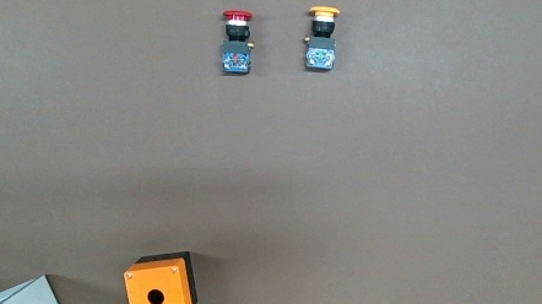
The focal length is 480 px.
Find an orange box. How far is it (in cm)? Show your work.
Pixel: (160, 281)
Opposite edges: (127, 295), (194, 285)
Size in pixels = √((194 - 127)² + (295 - 285)²) = 68 px
Actual size ≈ 8.6 cm
Depth = focal length × actual size / size in pixels = 480 × 8.6 / 68 = 60.7 cm
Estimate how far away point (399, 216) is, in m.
0.656
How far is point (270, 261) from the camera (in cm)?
66.7
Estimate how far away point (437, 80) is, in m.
0.631
